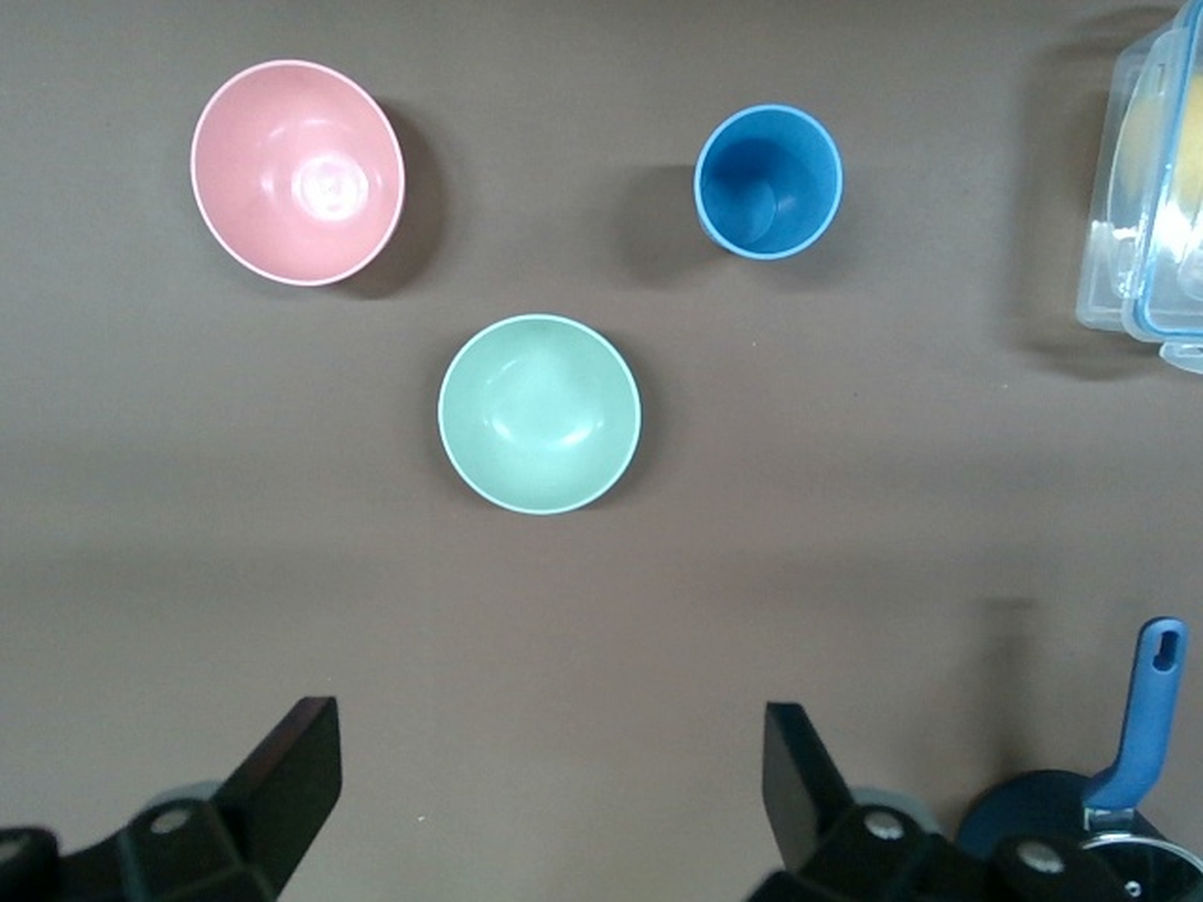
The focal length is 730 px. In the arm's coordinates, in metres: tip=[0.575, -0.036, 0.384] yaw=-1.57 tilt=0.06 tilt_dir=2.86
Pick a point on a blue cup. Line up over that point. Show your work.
Blue cup: at (765, 173)
Where the gripper would land: (594, 450)
Offset right in the picture ≈ 0.117 m
Offset up in the picture ≈ 0.187 m
Picture right, in the arm's axes = (cos(yaw), sin(yaw)) = (cos(-1.57), sin(-1.57)) = (0.001, -1.000)
Picture up, in the arm's axes = (-sin(yaw), cos(yaw)) = (1.000, 0.001)
Move = offset right × picture right + offset up × picture up = 0.117 × (0.001, -1.000) + 0.187 × (1.000, 0.001) = (0.187, -0.117) m
Goal = tip + move = (0.575, -0.036) + (0.187, -0.117) = (0.762, -0.153) m
Distance to move = √(0.187² + (-0.117)²) = 0.221 m
Lined up to begin with (within 0.02 m)? 0.221 ≥ 0.02, so no
